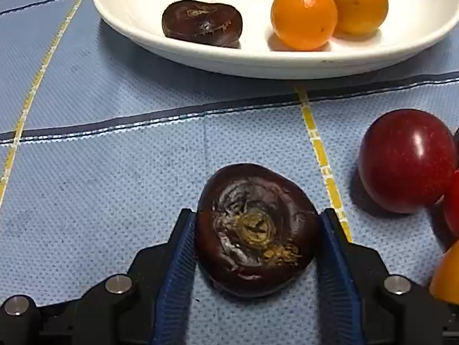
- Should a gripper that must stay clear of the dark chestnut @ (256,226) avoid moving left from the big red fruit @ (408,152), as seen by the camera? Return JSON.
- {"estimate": "yes"}
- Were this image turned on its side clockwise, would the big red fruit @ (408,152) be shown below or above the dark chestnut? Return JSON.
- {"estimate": "below"}
